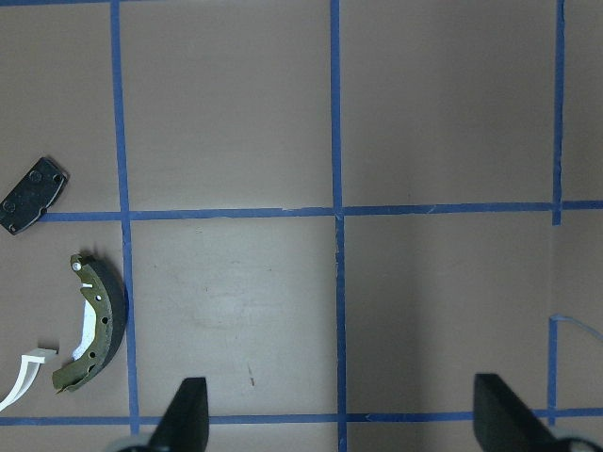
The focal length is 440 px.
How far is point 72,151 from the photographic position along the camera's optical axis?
0.484 m

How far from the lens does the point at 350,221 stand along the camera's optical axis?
1.599 ft

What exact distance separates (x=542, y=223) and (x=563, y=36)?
0.671ft

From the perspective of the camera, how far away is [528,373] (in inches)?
19.64

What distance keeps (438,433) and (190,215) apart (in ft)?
1.241

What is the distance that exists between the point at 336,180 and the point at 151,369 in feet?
0.992

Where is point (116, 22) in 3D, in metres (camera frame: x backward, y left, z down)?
(-0.473, 0.204, -0.223)

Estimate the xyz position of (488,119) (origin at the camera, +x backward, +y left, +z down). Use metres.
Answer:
(-0.479, -0.202, -0.119)

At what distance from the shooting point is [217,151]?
1.584ft

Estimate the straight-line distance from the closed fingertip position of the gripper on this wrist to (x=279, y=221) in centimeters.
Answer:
33.6

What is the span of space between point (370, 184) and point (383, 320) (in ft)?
0.509

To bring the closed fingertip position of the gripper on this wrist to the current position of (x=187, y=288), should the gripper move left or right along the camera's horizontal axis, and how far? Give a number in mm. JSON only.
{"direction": "left", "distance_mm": 145}

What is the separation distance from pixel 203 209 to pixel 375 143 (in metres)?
0.204

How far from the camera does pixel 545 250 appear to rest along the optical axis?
48.9 centimetres

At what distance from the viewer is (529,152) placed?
481 millimetres

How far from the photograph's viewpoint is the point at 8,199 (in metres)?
0.476

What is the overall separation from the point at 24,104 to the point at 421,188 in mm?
449

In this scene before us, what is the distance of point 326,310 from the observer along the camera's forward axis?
0.495 m

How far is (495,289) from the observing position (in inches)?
19.38

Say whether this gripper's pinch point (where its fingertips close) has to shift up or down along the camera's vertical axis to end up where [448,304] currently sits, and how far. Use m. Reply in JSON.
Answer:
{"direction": "down", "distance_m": 0.030}

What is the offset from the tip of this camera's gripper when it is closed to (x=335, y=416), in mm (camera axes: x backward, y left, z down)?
(-343, -24, 161)

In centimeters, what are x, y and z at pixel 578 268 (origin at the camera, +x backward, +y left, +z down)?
(-49.0, -30.8, 4.6)
